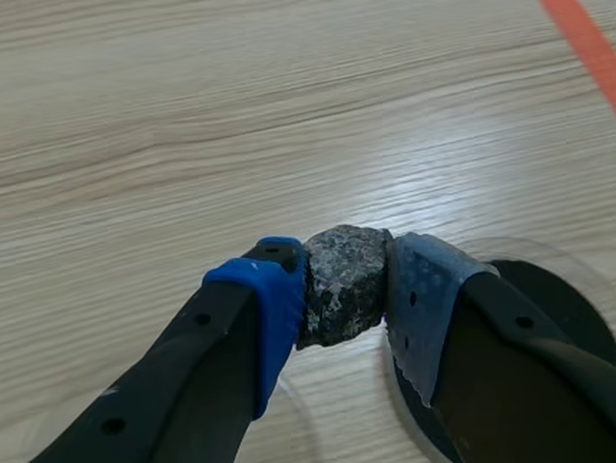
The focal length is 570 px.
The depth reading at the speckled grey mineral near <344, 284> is 130 millimetres.
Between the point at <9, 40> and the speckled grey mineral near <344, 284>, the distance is 209 millimetres.
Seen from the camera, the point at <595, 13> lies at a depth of 285 millimetres.
